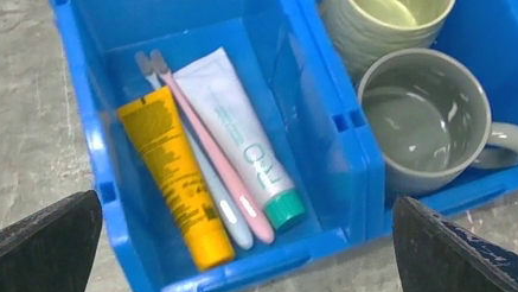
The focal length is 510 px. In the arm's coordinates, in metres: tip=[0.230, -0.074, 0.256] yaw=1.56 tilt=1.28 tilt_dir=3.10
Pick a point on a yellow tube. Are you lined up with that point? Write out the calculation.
Yellow tube: pixel (149, 115)
Spot straight below the gripper: (225, 288)
Gap right in the image ≈ -0.062 m
Gap up in the image ≈ 0.130 m
Image right, in the arm's axes = (cos(yaw), sin(yaw)) = (cos(1.56), sin(1.56)) = (0.011, 1.000)
Image up, in the arm's axes = (-sin(yaw), cos(yaw)) = (-1.000, 0.011)
Move = gap right · image right + gap up · image up = -0.062 · (0.011, 1.000) + 0.130 · (-1.000, 0.011) = (-0.131, -0.061) m
New position = tip + move = (0.230, -0.074) + (-0.131, -0.061) = (0.099, -0.135) m
Length of the move = √((-0.131)² + (-0.061)²) = 0.145 m
Lined up (within 0.02 m)? 0.145 ≥ 0.02, so no
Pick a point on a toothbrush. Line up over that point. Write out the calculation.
Toothbrush: pixel (254, 216)
Spot straight below the gripper: (225, 288)
Gap right in the image ≈ 0.018 m
Gap up in the image ≈ 0.053 m
Image right, in the arm's axes = (cos(yaw), sin(yaw)) = (cos(1.56), sin(1.56)) = (0.011, 1.000)
Image up, in the arm's axes = (-sin(yaw), cos(yaw)) = (-1.000, 0.011)
Move = gap right · image right + gap up · image up = 0.018 · (0.011, 1.000) + 0.053 · (-1.000, 0.011) = (-0.053, 0.019) m
New position = tip + move = (0.230, -0.074) + (-0.053, 0.019) = (0.177, -0.055) m
Length of the move = √((-0.053)² + 0.019²) = 0.056 m
Lined up before moving (within 0.02 m)? 0.056 ≥ 0.02, so no
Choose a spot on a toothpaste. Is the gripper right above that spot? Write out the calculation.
Toothpaste: pixel (209, 82)
Spot straight below the gripper: (225, 288)
Gap right in the image ≈ -0.019 m
Gap up in the image ≈ 0.161 m
Image right, in the arm's axes = (cos(yaw), sin(yaw)) = (cos(1.56), sin(1.56)) = (0.011, 1.000)
Image up, in the arm's axes = (-sin(yaw), cos(yaw)) = (-1.000, 0.011)
Move = gap right · image right + gap up · image up = -0.019 · (0.011, 1.000) + 0.161 · (-1.000, 0.011) = (-0.161, -0.017) m
New position = tip + move = (0.230, -0.074) + (-0.161, -0.017) = (0.069, -0.091) m
Length of the move = √((-0.161)² + (-0.017)²) = 0.162 m
Lined up (within 0.02 m)? 0.162 ≥ 0.02, so no
